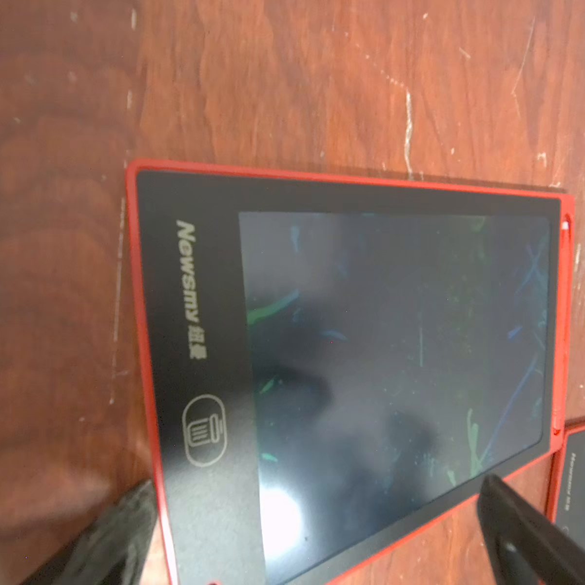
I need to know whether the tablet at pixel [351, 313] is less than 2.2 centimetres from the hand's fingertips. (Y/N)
N.
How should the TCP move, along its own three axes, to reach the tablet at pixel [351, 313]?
1.1 centimetres right, 3.1 centimetres up and 4.1 centimetres forward.
